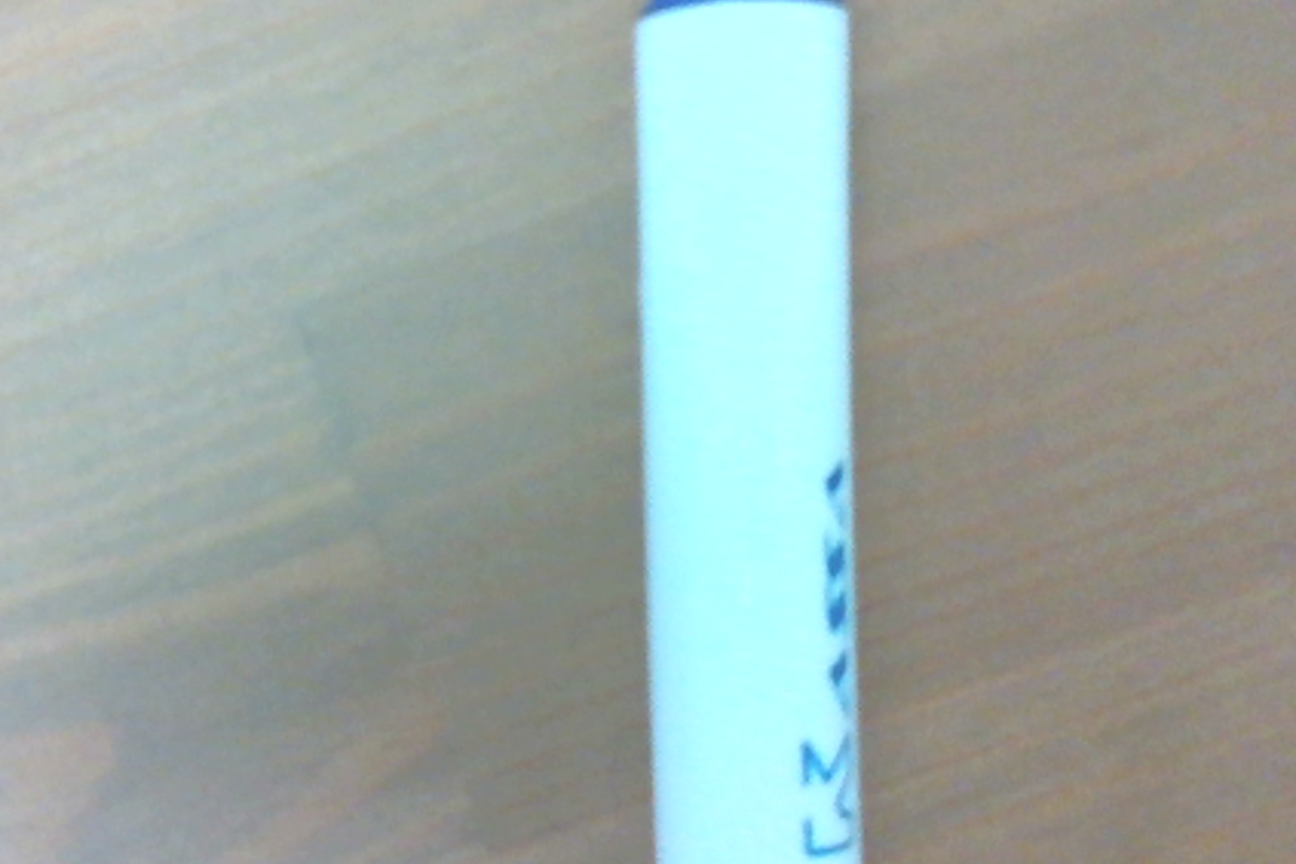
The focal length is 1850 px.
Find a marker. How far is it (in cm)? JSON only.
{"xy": [739, 35], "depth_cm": 12.9}
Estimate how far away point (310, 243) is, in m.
0.145
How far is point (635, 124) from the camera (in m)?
0.144
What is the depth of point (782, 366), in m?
0.130
